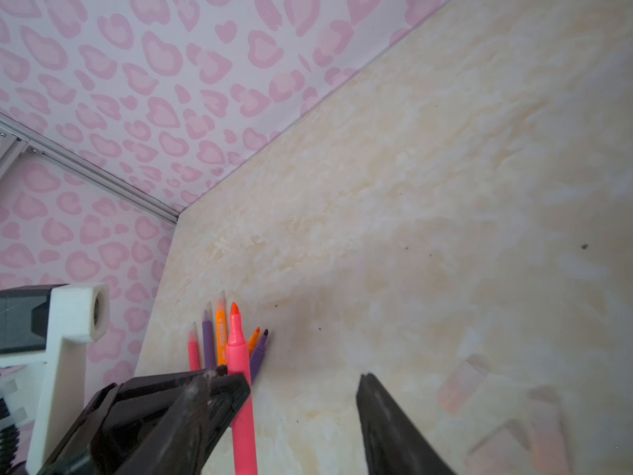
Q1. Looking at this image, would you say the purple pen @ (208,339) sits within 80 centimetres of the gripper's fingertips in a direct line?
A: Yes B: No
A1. A

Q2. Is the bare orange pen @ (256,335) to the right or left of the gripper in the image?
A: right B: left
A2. B

